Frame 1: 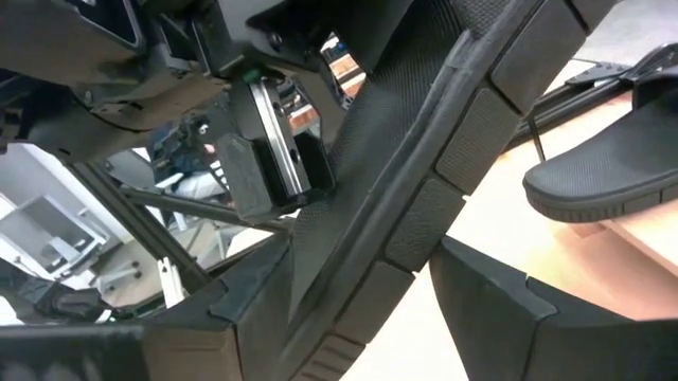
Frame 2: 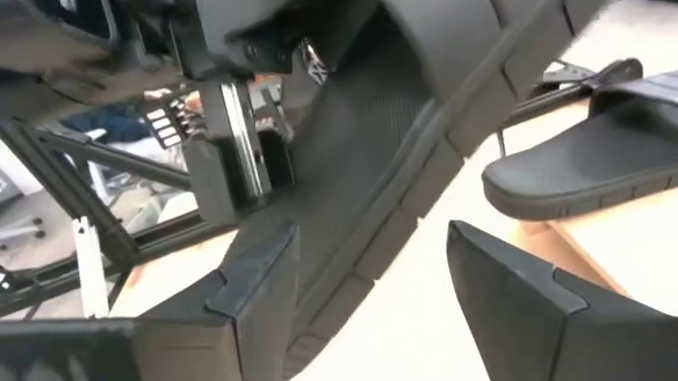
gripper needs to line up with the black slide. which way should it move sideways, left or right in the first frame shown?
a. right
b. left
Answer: a. right
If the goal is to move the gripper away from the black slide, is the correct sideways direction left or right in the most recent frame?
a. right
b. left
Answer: b. left
